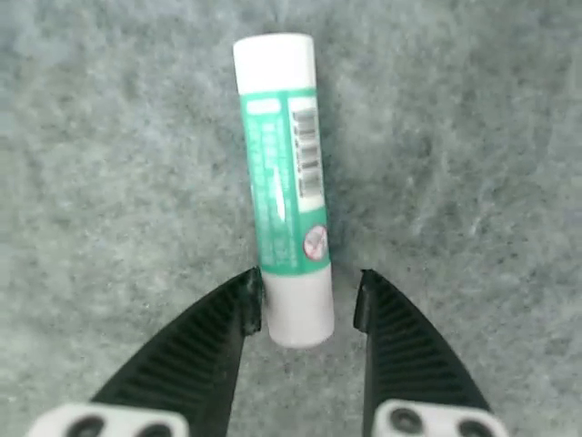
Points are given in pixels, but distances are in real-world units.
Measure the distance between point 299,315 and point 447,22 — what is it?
9.0 centimetres

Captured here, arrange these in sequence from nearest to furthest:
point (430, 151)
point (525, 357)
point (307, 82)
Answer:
point (307, 82) → point (430, 151) → point (525, 357)

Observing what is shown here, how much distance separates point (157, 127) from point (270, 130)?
1.47 inches

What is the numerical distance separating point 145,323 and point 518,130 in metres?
0.129

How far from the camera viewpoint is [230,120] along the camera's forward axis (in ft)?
0.380

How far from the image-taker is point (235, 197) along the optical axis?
0.122 meters

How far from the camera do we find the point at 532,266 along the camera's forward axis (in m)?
0.135

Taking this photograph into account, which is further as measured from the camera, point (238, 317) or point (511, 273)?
point (511, 273)

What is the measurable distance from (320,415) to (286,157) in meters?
0.096

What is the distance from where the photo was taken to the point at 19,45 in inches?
4.19

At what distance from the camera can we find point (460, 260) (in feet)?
0.434

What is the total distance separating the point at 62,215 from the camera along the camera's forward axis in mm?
120

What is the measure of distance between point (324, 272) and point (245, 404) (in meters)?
0.061

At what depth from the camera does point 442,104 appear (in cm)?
11.8

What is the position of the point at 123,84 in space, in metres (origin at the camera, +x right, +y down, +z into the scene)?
(-0.048, -0.036, 0.111)

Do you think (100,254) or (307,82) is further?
(100,254)

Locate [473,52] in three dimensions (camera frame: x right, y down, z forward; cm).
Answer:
(4.8, -4.6, 11.5)

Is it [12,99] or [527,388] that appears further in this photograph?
[527,388]

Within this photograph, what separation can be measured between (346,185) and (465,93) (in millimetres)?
42

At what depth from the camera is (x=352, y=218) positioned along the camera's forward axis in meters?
0.126

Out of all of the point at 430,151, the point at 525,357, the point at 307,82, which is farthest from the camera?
the point at 525,357

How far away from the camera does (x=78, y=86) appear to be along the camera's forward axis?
11.0 cm

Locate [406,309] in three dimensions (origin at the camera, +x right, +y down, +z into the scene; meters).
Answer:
(0.028, 0.024, 0.109)
